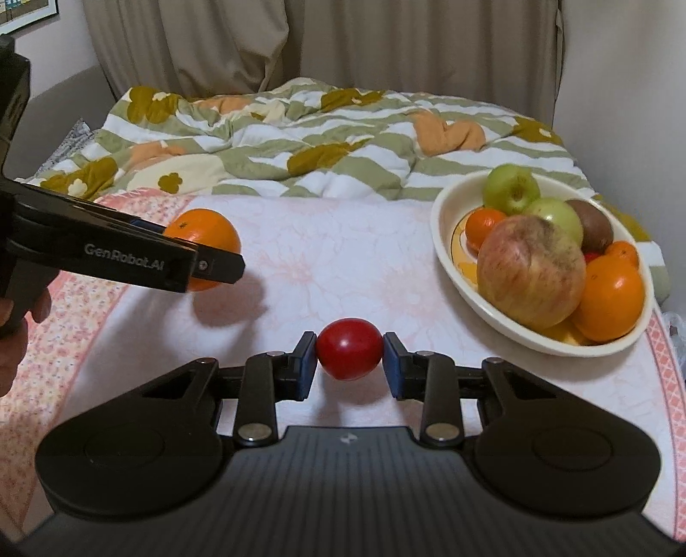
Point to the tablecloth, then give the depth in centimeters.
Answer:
(343, 266), 24.5 centimeters

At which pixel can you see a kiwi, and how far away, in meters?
(590, 227), 0.206 meters

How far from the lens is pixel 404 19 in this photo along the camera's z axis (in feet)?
3.23

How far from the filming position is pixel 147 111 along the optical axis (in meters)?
0.86

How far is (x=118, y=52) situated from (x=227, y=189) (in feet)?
4.25

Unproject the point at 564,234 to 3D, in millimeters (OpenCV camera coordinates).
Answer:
(134, -18, 165)

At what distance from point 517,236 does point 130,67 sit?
1.78 meters

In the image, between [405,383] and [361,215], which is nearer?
[405,383]

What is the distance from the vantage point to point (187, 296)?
0.23m

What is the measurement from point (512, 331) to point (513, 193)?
0.13 m

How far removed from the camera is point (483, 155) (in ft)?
2.40

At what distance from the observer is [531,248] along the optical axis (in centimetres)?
15.1

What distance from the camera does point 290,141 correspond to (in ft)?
2.55

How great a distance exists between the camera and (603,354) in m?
0.14

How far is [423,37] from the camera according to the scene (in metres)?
1.02

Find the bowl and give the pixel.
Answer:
(446, 240)

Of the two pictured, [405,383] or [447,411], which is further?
[405,383]

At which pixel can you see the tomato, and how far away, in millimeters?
(350, 347), 129 millimeters

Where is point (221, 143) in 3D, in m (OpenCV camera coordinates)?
(-0.366, -0.351, 0.840)

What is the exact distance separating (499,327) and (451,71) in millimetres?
1319
